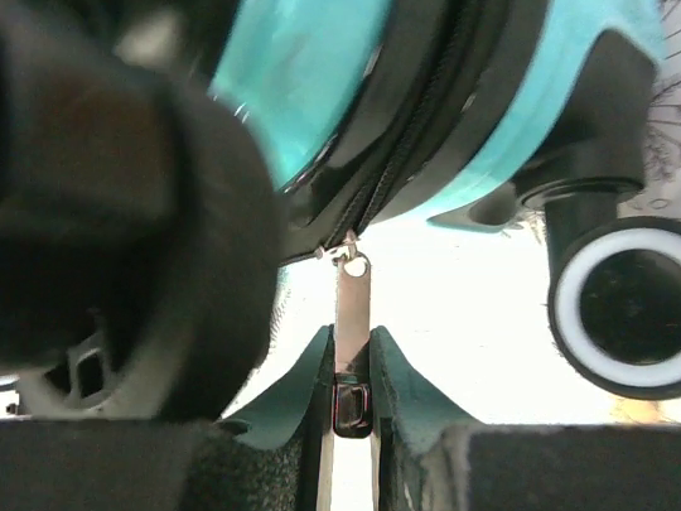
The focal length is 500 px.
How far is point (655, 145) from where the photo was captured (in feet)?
0.603

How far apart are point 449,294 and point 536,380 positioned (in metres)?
0.063

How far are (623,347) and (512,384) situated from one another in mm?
90

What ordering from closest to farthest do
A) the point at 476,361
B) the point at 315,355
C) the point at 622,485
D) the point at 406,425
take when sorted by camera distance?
the point at 622,485 < the point at 406,425 < the point at 315,355 < the point at 476,361

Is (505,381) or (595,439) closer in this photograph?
(595,439)

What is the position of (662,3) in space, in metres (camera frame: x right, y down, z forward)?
(0.123, -0.097, 0.186)

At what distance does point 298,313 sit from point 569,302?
0.813 ft

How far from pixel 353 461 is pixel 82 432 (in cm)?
30.1

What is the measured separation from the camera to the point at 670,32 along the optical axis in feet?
0.601

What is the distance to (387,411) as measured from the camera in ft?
0.284

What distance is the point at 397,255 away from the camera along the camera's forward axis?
0.958 ft

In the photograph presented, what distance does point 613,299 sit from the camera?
0.472 ft

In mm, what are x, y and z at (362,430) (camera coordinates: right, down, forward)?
(5, 43, 119)

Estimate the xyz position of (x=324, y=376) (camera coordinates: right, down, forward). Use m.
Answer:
(-0.003, 0.026, 0.104)

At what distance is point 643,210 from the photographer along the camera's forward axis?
7.30 inches

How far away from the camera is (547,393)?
0.690 ft

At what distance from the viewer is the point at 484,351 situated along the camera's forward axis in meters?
0.238

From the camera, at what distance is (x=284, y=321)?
390 mm

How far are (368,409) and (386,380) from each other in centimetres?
2.6

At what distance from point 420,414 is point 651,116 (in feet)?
0.558

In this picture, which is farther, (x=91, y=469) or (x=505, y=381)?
(x=505, y=381)

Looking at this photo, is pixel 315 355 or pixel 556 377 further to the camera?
pixel 556 377

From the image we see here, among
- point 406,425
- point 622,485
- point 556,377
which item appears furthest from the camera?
point 556,377
